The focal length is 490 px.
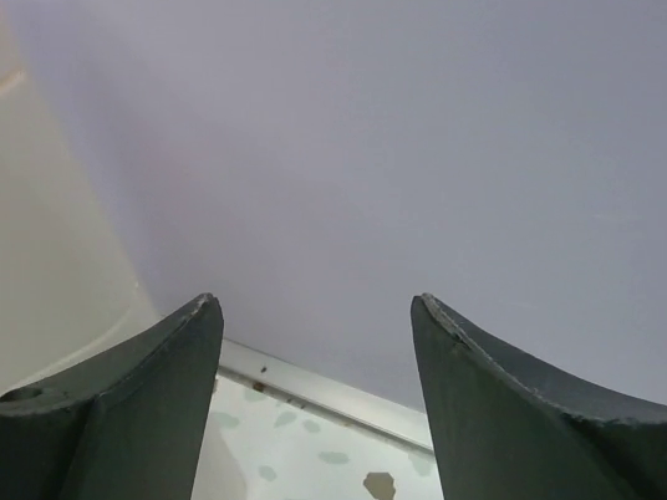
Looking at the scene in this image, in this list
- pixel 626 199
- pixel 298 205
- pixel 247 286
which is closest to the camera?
pixel 626 199

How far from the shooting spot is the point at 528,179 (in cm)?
18.6

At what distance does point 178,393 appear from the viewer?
0.106 meters

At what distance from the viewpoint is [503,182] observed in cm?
19.2

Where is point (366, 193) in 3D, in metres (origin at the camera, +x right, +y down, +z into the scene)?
(0.015, -0.027, 0.230)

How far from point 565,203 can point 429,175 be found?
0.053 metres

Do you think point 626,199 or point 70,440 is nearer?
point 70,440

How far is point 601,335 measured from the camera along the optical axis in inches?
8.42

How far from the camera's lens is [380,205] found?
231 mm

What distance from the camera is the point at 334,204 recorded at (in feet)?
0.803

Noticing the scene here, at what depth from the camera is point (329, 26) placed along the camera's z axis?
0.619 feet

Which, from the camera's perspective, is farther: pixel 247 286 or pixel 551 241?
pixel 247 286

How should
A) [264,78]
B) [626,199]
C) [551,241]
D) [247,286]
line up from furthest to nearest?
[247,286], [264,78], [551,241], [626,199]

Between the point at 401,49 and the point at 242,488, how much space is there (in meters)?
0.234

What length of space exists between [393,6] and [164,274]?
10.32 inches

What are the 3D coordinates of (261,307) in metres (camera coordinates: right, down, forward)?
(-0.048, 0.039, 0.330)

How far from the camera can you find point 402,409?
12.18 inches

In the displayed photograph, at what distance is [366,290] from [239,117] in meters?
0.113

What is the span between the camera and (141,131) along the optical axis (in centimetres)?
27.8

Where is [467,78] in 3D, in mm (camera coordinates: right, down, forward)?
(47, -61, 175)

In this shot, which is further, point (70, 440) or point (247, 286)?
point (247, 286)

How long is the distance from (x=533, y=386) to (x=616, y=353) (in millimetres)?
164

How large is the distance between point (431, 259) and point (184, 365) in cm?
15.0
